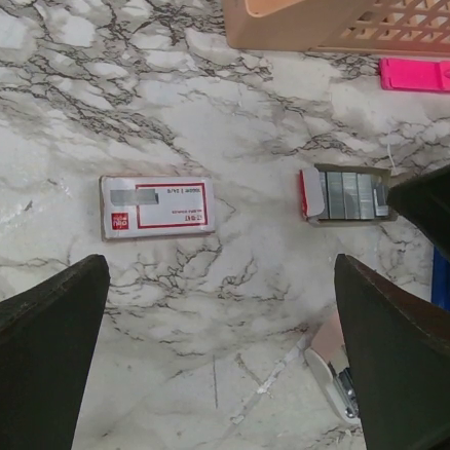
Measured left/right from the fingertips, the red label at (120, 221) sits 0.063 meters to the left.
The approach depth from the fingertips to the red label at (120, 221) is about 0.081 meters.
